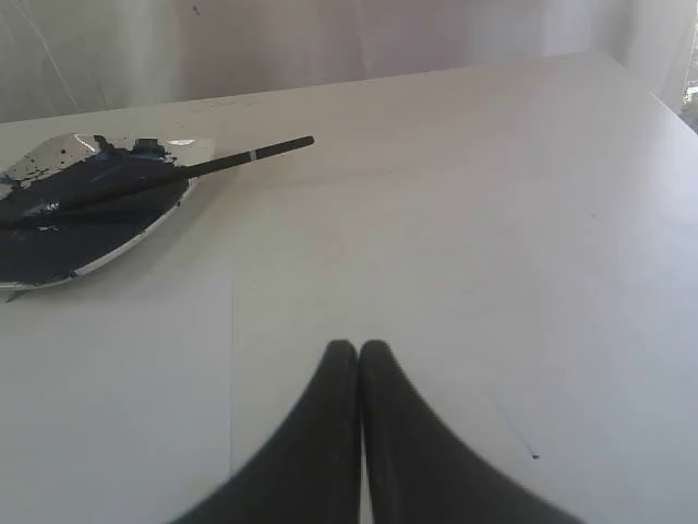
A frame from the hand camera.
The paper at 109,403 is to the right of the end effector, true?
no
The paper at 109,403: still ahead of the fingertips after they advance 3 in in the direction they face?
yes
